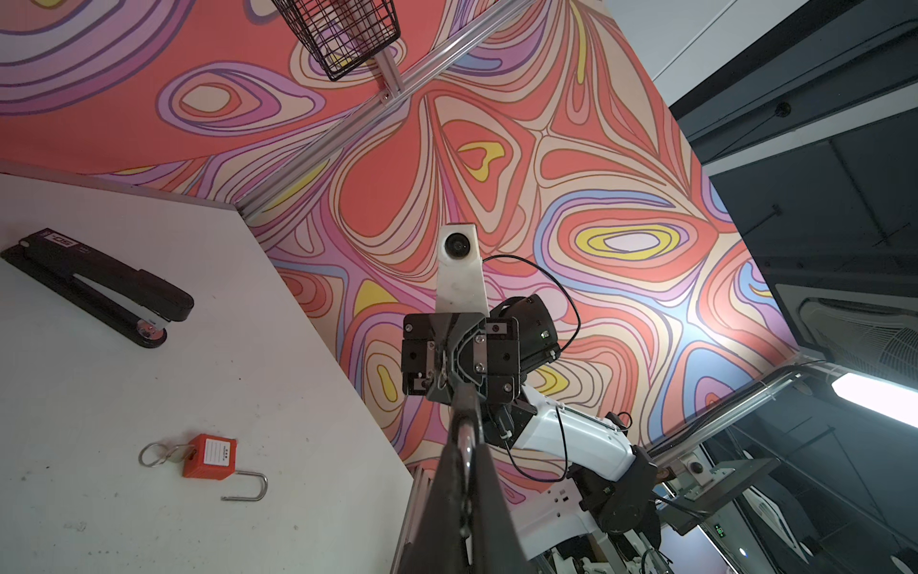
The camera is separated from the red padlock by 37.2 cm.
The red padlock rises 2.3 cm from the work surface.
